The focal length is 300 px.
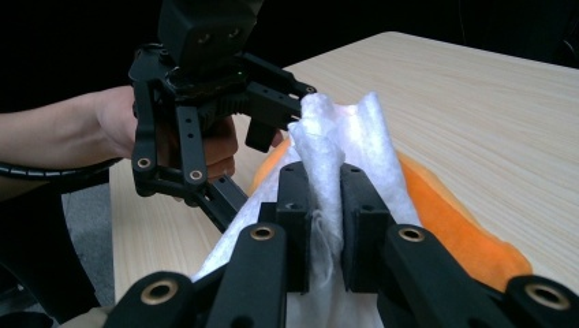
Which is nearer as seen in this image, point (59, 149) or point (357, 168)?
point (357, 168)

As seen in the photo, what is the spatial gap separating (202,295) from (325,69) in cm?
52.7

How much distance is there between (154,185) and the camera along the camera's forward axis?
135mm

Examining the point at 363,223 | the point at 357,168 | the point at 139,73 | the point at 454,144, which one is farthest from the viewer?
the point at 454,144

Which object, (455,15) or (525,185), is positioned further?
(455,15)

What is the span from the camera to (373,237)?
0.073 m

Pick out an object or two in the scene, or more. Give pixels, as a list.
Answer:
- plush toy [463,226]
- white tissue [335,146]

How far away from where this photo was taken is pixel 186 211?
30.7cm

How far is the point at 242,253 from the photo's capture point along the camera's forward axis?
0.061m

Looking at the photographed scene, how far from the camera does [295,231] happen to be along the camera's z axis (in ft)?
0.239

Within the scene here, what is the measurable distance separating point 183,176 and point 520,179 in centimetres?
28.8

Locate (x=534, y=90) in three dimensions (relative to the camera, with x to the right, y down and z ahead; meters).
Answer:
(0.312, -0.094, 0.373)

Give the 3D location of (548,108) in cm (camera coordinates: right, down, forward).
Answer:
(30.0, -6.5, 34.0)

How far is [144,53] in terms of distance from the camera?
0.557ft

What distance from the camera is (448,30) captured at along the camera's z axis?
52.99 inches

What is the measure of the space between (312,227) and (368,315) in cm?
2.9

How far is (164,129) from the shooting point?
159 millimetres

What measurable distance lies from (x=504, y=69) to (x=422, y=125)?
19.5 cm
